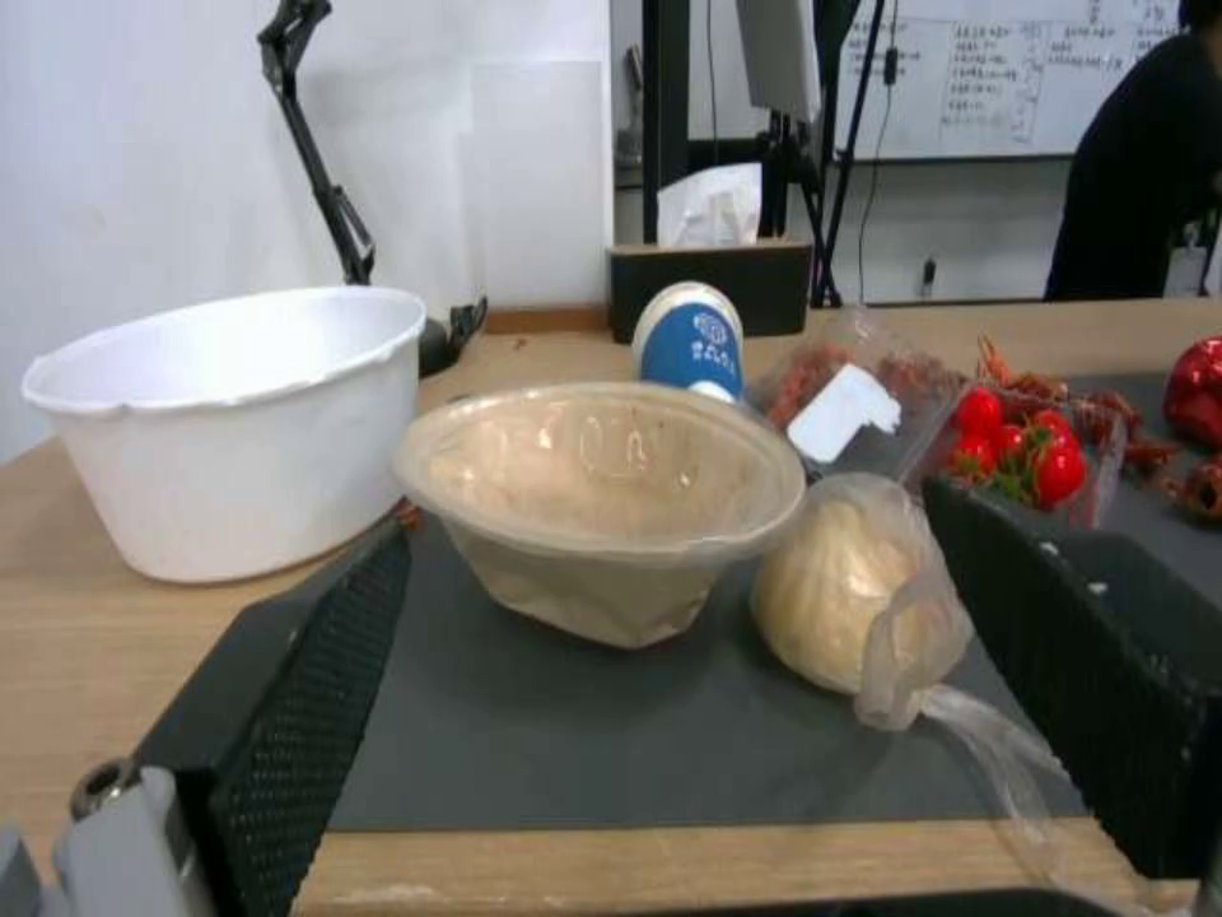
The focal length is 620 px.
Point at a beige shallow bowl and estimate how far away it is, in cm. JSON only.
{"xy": [600, 501], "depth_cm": 34.8}
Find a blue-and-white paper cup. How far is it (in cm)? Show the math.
Pixel: (689, 333)
Opposite edges: (638, 323), (741, 349)
Size in the image = √((741 - 638)² + (349 - 323)²) = 106 px
True size ≈ 7.9 cm
Depth = focal length × true size / size in the image = 620 × 7.9 / 106 = 46.2 cm
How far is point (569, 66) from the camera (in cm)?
66.7
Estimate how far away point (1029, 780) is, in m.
0.223
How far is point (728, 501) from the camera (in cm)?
29.5
